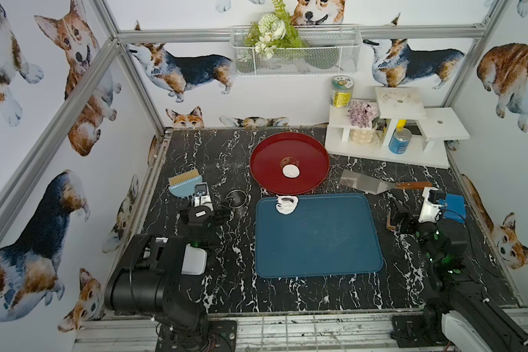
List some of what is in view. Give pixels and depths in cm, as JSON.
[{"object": "white dough piece", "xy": [286, 204], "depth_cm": 98.3}, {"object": "artificial green white plant", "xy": [272, 30], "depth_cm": 80.1}, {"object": "white tiered shelf stand", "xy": [398, 127], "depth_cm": 108.2}, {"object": "purple flower pot", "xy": [364, 116], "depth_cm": 96.6}, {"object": "yellow green can", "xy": [341, 87], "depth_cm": 103.2}, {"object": "blue bottle yellow cap", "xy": [400, 140], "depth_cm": 108.2}]
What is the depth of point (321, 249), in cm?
90.1
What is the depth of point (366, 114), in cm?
97.7
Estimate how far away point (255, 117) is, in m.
1.25
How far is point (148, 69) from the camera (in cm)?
105.4
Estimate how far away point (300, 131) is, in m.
1.22
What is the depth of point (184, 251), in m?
0.53
